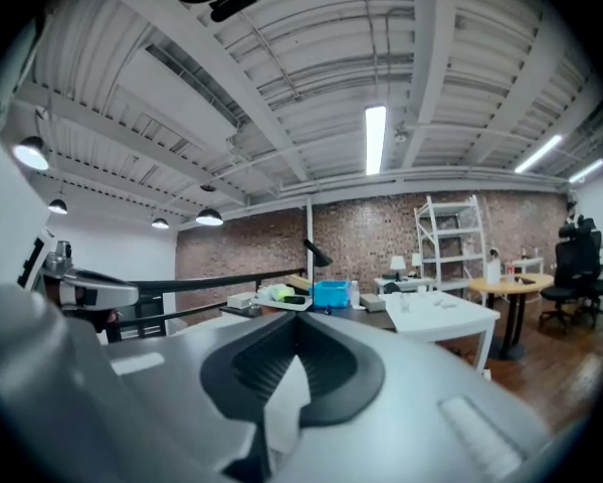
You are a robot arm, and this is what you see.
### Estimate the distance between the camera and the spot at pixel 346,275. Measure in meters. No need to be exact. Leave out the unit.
2.8

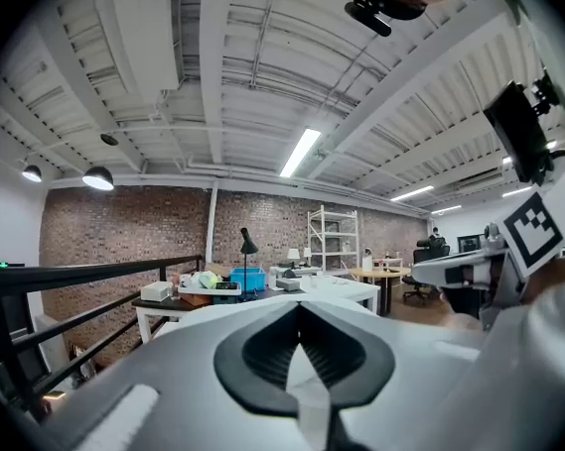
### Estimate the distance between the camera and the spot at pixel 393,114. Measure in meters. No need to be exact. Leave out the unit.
1.6

